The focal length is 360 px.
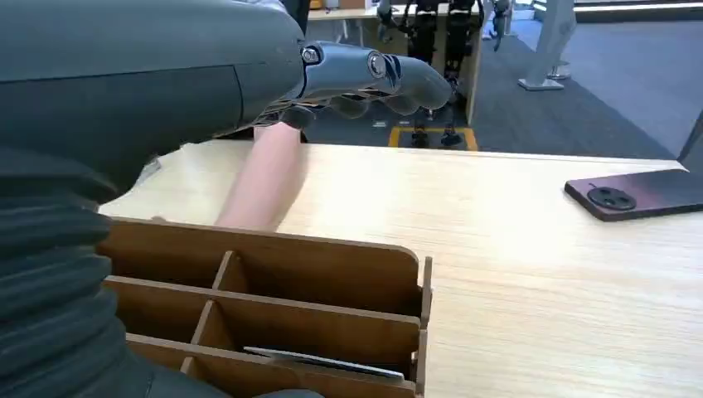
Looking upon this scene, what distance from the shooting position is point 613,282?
31.8cm

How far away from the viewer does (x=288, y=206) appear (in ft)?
1.47

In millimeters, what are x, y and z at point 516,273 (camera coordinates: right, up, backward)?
(154, -66, -334)

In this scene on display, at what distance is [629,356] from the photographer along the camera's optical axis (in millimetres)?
258

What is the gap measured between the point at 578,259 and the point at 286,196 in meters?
0.33

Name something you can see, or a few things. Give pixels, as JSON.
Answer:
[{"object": "pale card", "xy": [328, 362]}, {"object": "box", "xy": [332, 274]}]

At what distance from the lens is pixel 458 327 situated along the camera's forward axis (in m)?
0.29

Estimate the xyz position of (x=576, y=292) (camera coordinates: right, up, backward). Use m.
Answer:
(0.197, -0.078, -0.311)

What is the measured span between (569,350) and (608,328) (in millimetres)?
43

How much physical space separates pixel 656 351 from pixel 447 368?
15.3cm

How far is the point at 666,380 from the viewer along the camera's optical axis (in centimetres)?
24.2

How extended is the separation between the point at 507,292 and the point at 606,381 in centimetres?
9.1

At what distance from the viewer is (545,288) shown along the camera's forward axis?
31.8cm

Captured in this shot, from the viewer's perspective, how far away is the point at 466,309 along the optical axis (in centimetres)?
30.2

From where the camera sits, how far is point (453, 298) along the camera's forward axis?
0.31 meters
